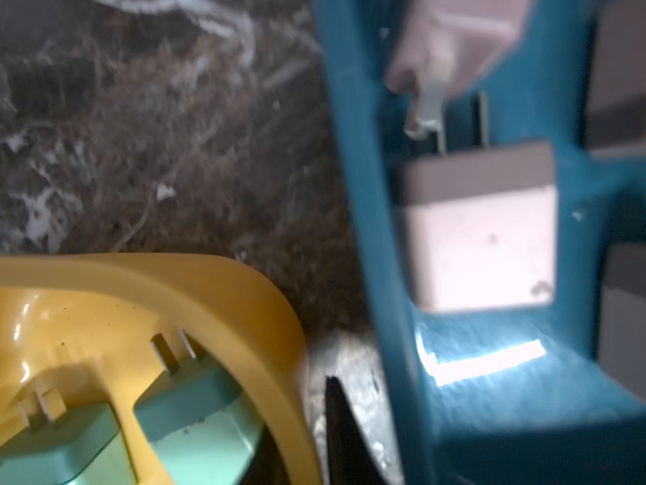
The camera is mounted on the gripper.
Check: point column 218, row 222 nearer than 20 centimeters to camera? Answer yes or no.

yes

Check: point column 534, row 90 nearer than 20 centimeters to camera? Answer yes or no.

yes

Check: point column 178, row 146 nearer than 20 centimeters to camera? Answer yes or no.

yes

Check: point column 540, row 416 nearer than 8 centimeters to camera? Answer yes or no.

no

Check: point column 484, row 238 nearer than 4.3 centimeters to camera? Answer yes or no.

no

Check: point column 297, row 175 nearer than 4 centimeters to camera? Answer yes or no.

no

